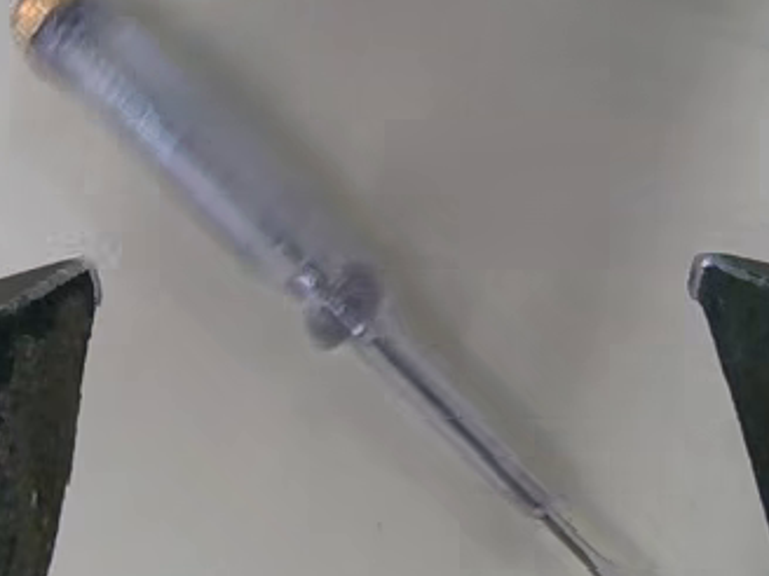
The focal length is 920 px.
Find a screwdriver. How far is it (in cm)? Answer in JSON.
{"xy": [78, 33], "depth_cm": 13.8}
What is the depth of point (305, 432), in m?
0.134
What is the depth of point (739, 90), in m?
0.138
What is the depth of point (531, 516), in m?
0.133
